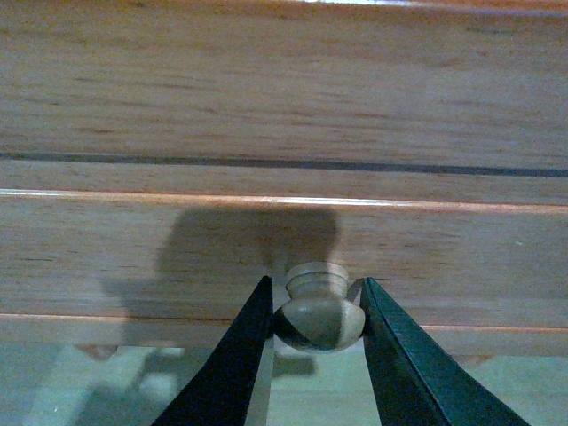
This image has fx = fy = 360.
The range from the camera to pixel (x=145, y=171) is 7 centimetres.
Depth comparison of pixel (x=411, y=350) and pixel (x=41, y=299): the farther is pixel (x=41, y=299).
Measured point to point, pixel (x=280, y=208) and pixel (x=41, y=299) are 10 centimetres apart.
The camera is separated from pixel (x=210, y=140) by 6 centimetres.
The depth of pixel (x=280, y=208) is 8 centimetres.
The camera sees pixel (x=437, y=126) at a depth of 6 centimetres.
